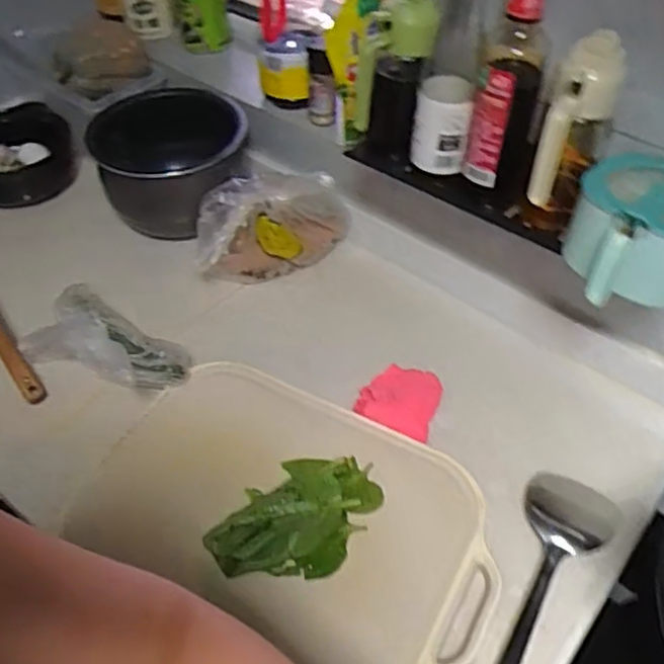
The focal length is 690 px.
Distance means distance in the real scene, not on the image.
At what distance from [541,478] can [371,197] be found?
0.43 meters

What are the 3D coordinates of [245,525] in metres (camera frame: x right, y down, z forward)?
(-0.085, 0.191, 0.682)

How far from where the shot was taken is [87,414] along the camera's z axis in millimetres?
828

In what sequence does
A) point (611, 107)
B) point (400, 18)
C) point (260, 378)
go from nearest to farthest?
point (611, 107)
point (400, 18)
point (260, 378)

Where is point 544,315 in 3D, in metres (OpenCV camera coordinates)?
(0.272, -0.021, 0.888)

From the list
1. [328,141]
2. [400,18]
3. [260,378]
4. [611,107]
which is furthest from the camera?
[328,141]

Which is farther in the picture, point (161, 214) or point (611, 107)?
point (161, 214)

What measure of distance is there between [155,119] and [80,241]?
8.50 inches

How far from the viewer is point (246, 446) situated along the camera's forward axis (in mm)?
794

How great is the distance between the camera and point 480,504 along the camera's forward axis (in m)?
0.72

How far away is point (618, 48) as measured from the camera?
620 mm

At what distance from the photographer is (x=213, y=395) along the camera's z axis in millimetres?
836

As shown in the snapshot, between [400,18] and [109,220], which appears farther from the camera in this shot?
[109,220]

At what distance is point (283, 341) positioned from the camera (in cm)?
97.3

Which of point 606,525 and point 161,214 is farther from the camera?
point 161,214

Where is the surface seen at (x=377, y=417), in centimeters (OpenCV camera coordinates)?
(5.2, 10.0, 80.6)

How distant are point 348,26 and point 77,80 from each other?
16.22 inches

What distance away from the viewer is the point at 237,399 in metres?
0.83

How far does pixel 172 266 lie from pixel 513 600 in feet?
2.13

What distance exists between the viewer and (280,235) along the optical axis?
3.039 feet

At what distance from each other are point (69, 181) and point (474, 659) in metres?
0.86

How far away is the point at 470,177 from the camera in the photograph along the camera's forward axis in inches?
29.14

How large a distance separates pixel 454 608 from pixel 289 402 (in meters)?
0.29
